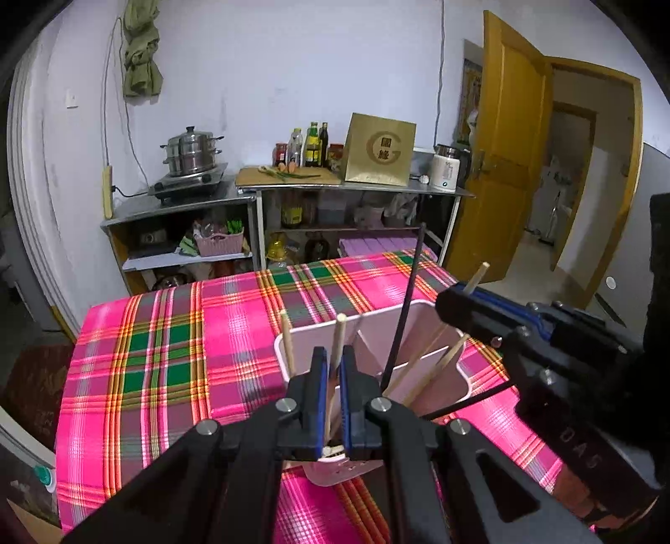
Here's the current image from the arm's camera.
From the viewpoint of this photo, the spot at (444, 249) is 54.6 inches away.
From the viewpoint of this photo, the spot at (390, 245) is 57.6 inches away.
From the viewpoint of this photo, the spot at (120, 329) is 13.0 inches away.
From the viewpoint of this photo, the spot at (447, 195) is 44.8 inches away.
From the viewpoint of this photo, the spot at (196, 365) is 12.0 inches away.
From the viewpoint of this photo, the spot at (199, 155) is 36.1 inches away.
